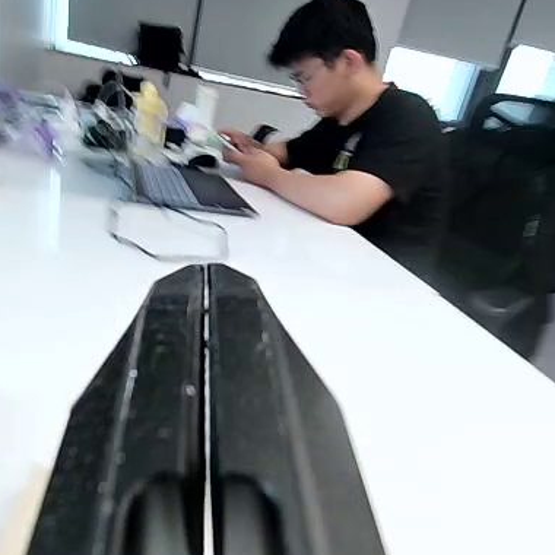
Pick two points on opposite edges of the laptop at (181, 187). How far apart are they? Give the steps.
Real span ≈ 23.0 cm
Endpoints: (130, 179), (239, 196)
Span in pixels = √((239 - 130)² + (196 - 179)²) = 110 px
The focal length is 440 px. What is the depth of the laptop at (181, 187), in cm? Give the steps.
Depth = focal length × real span / span in pixels = 440 × 23.0 / 110 = 92.0 cm
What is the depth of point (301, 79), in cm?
104.3
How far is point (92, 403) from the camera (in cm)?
6.1
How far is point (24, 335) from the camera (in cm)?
39.0
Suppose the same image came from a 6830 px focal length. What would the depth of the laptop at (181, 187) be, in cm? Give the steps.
Depth = focal length × real span / span in pixels = 6830 × 23.0 / 110 = 1428.1 cm
